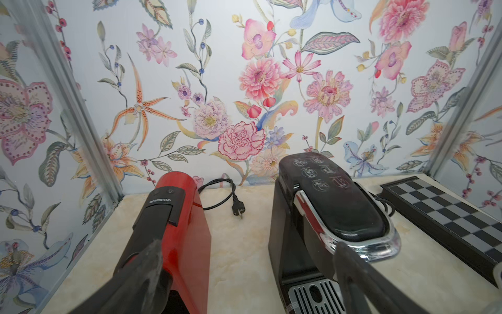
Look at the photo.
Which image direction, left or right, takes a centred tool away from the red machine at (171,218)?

right

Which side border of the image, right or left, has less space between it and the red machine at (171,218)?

left

